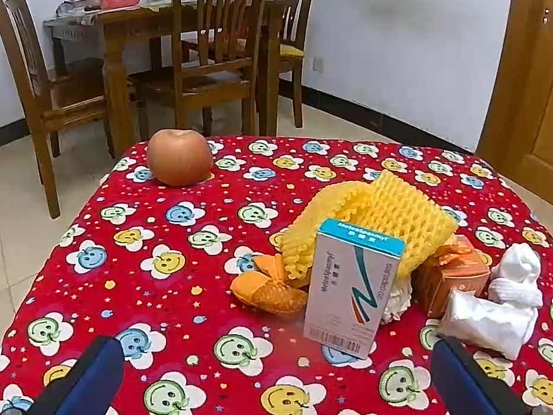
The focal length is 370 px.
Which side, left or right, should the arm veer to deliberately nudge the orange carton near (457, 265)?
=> right
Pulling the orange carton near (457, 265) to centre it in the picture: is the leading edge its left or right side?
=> left
